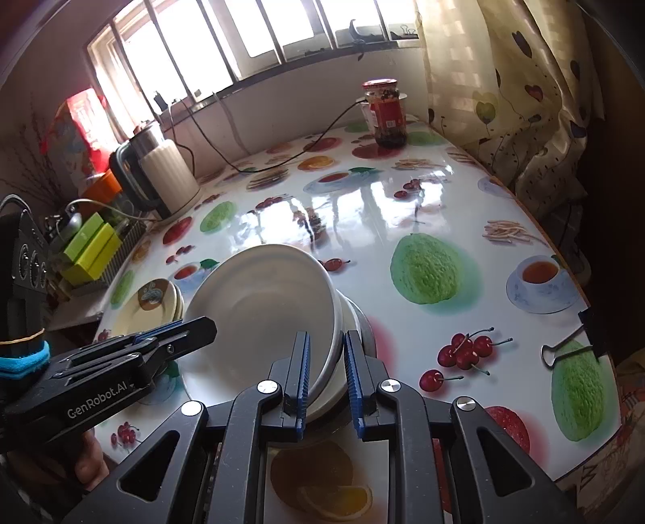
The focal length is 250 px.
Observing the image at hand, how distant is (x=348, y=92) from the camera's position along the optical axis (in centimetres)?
52.0

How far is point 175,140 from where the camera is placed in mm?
576

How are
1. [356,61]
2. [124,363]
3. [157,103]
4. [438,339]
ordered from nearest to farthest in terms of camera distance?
[124,363] → [438,339] → [356,61] → [157,103]

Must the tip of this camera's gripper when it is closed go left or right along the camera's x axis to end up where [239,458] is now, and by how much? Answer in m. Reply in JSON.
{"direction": "left", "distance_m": 0.022}

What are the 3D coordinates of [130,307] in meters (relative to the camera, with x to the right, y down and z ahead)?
(-0.292, 0.051, 0.293)

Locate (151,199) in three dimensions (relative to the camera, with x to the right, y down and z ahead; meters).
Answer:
(-0.389, -0.169, 0.449)

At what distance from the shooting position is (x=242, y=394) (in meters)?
0.07

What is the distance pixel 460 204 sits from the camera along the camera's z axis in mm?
270

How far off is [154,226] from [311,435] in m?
0.64

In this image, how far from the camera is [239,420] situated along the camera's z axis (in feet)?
0.20

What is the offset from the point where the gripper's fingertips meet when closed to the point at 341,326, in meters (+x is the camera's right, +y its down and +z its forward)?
(0.008, -0.012, -0.017)

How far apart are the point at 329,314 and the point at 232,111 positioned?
67.9cm

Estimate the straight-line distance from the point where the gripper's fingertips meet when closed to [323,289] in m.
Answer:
0.03

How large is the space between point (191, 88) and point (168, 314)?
65.7 cm

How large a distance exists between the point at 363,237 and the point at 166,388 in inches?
11.53

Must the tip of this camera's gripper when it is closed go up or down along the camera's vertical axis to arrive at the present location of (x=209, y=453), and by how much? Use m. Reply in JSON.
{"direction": "down", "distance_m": 0.022}

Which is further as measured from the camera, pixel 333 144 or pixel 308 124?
pixel 308 124

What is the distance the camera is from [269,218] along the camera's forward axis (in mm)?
368

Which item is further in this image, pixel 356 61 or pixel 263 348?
pixel 356 61

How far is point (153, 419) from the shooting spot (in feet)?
0.64

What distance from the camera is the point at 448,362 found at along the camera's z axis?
0.17 m

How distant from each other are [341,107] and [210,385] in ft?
2.22

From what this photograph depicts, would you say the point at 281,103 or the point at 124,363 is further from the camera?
the point at 281,103

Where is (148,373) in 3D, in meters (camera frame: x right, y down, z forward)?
(-0.080, 0.045, 0.086)

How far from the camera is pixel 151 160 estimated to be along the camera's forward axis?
1.329ft

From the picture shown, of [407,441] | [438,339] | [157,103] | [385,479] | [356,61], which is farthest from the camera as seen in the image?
[157,103]

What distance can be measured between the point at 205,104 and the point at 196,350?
69.2 centimetres
